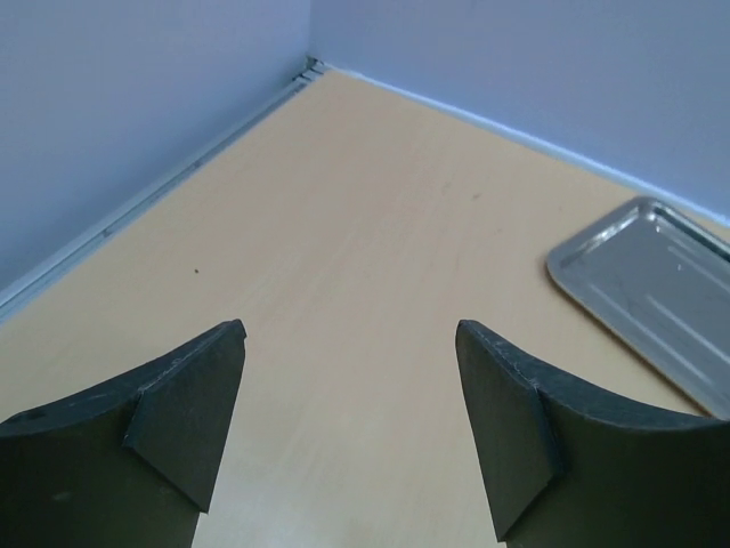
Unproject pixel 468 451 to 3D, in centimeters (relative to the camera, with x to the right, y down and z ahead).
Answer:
(6.4, 11.0, 28.6)

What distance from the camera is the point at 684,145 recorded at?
0.543m

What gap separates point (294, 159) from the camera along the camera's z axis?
0.453 meters

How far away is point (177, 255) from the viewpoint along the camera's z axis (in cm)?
34.3

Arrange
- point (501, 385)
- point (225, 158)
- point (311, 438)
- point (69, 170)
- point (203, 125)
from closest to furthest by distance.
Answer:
point (501, 385) < point (311, 438) < point (69, 170) < point (225, 158) < point (203, 125)

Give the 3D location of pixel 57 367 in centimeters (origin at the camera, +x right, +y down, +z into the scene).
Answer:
(-18.9, 5.3, 26.9)

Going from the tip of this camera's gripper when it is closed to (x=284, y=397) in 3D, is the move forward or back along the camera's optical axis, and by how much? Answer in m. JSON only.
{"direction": "forward", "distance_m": 0.135}

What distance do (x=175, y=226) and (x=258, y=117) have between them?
0.225m

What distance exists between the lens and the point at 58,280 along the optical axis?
1.022 ft

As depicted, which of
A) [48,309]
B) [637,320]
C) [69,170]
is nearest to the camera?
[48,309]

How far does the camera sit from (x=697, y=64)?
1.602 feet

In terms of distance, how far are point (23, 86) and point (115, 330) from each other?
0.172m

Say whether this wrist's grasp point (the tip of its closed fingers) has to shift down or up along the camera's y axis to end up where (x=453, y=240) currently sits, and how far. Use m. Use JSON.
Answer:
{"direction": "up", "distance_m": 0.054}

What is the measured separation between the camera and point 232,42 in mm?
472

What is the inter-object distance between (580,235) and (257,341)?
340 millimetres

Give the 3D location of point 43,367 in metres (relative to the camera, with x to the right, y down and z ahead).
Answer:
(-0.196, 0.052, 0.267)

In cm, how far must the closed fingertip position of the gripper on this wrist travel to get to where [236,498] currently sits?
15.3

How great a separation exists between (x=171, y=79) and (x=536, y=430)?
448 mm

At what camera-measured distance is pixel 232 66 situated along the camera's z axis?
48.8cm

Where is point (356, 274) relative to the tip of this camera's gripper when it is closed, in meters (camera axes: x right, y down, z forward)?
(-0.004, -0.021, 0.217)

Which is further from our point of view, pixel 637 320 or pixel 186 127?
pixel 186 127

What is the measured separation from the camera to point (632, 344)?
372 millimetres

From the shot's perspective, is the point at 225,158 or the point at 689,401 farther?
the point at 225,158

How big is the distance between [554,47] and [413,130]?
195 millimetres

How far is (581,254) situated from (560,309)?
3.41 inches

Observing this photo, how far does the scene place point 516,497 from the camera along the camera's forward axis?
0.093m

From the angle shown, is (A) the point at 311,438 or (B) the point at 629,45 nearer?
(A) the point at 311,438
